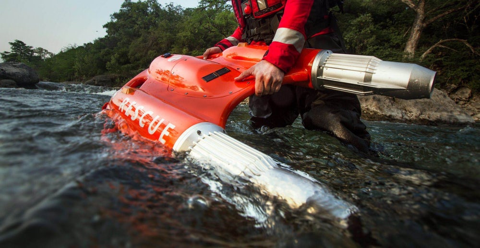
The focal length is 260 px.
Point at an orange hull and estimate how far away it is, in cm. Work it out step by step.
Location: (193, 91)
Edge pixels: (105, 107), (318, 51)
Apparent size = sqrt((318 - 105)^2 + (107 - 51)^2) = 220 px
True size ≈ 78.9 cm
Distance = focal length * true size / apparent size = 260 * 78.9 / 220 = 93.2 cm
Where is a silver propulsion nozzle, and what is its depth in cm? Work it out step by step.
Location: (371, 76)
Edge pixels: (311, 68), (434, 83)
Apparent size = sqrt((434 - 311)^2 + (83 - 68)^2) = 124 px
True size ≈ 38.5 cm
Distance = focal length * true size / apparent size = 260 * 38.5 / 124 = 80.7 cm
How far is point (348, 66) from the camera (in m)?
0.840
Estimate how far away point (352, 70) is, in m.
0.831
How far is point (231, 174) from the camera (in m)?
0.597
